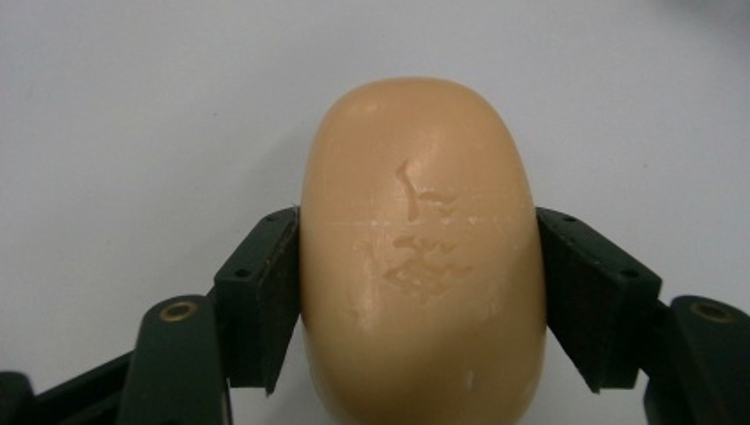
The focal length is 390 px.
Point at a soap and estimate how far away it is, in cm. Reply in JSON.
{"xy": [423, 278], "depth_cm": 7.6}
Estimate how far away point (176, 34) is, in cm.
17.2
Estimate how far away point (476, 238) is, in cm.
7.8
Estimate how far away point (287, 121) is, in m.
0.156
